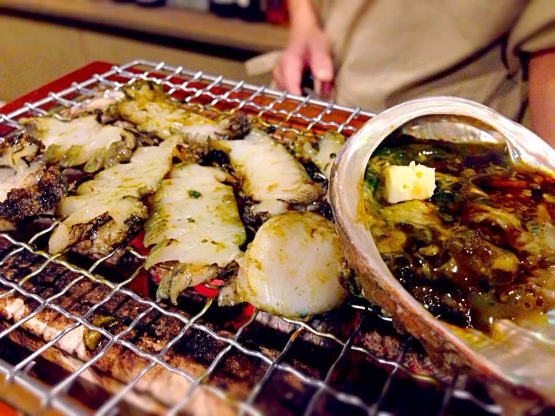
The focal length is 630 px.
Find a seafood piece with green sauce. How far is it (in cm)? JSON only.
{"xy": [174, 117], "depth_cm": 33.6}
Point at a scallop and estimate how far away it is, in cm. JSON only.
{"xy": [290, 267], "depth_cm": 25.1}
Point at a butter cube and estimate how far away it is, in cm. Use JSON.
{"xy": [409, 182], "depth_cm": 25.5}
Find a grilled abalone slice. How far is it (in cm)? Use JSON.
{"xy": [192, 228], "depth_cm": 27.4}
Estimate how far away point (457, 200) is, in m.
0.26
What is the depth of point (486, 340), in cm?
21.7
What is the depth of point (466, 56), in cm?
39.6
